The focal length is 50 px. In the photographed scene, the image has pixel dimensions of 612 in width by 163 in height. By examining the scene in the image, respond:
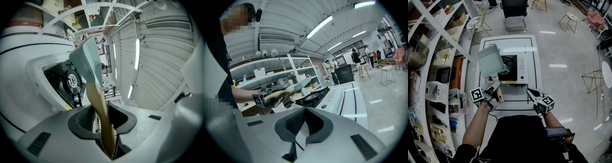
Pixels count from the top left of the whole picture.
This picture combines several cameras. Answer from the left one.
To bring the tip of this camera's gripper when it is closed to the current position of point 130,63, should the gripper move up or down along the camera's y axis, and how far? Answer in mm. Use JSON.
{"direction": "up", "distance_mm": 1143}

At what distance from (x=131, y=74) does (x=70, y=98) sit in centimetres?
340.2

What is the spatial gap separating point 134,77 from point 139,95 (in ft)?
3.672

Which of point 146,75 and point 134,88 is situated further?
point 134,88

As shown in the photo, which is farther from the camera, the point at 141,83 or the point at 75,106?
the point at 141,83

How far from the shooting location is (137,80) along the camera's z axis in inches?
89.32

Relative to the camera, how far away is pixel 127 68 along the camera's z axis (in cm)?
310.6

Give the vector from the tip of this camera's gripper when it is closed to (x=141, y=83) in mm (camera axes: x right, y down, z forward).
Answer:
(1945, 70, 1900)

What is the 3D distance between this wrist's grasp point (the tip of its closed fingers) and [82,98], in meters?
0.210

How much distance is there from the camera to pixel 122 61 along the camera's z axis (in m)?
3.582

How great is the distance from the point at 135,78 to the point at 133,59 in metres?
1.093

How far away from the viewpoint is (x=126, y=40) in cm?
220.0

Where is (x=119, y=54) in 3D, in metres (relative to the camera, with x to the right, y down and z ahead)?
(1.407, -2.098, 3.451)

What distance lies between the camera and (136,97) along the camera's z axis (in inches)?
98.13

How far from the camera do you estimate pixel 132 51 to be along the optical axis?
2.056m

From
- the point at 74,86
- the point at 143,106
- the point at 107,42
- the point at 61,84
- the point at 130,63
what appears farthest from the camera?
the point at 107,42

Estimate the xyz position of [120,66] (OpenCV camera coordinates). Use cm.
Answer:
(160.3, -127.0, 399.3)

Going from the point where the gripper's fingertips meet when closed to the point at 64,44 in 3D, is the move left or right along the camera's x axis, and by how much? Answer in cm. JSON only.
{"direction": "left", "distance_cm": 30.0}

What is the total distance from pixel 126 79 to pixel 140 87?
1.515m

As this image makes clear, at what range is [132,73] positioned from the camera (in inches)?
105.23

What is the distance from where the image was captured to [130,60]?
2527mm

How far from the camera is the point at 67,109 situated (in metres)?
0.143

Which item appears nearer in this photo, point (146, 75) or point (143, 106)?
point (146, 75)

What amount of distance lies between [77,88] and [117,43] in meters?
4.202

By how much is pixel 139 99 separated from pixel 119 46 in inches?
154.47

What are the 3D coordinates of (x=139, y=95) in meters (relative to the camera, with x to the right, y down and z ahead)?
(2.091, 0.811, 2.219)

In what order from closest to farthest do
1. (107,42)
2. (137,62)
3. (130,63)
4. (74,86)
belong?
(74,86) < (137,62) < (130,63) < (107,42)
